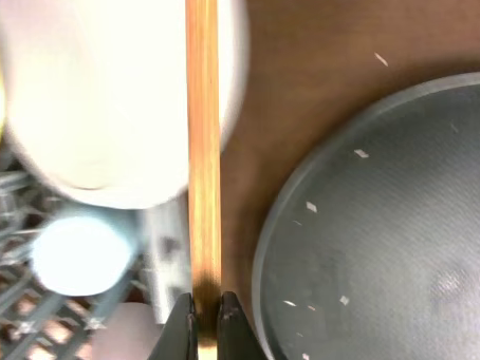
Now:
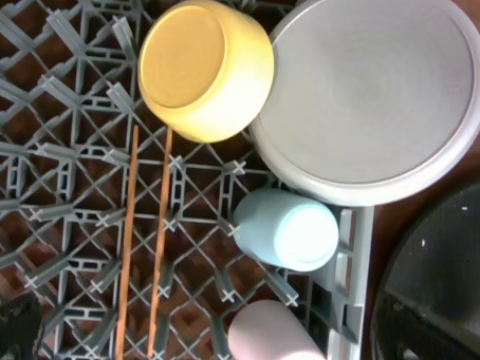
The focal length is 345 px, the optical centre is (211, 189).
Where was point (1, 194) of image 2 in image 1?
out of view
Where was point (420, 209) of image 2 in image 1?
[293, 159]
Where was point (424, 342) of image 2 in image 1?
on the gripper
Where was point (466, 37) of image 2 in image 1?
out of view
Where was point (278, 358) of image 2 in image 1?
out of view
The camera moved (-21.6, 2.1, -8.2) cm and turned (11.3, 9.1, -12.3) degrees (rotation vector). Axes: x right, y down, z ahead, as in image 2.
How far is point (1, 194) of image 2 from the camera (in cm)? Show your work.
Same point in image 1: out of view, so can't triangulate
Depth by eye ≈ 34.2 cm
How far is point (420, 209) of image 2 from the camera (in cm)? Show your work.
Same point in image 1: (293, 159)
Lens distortion: small
With the camera's turn undone = (293, 159) rotated by (-11.3, -9.1, 12.3) degrees = (234, 239)
Disparity in x = 234 - 420 = -186 px
Pixels from centre = 234 - 211 = 23 px
Depth = (focal length × move right - pixels from centre × move ahead) / disparity = (345 × (-21.6) - 23 × (-8.2)) / (-186) = (-7452 - (-188.6)) / (-186) = -7263.4 / (-186) = 39.1 cm
